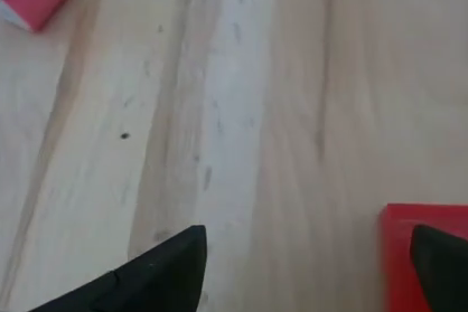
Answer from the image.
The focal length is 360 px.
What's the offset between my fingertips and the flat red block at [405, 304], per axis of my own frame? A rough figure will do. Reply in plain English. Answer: It's 3 centimetres to the right, 2 centimetres down and 1 centimetre back.
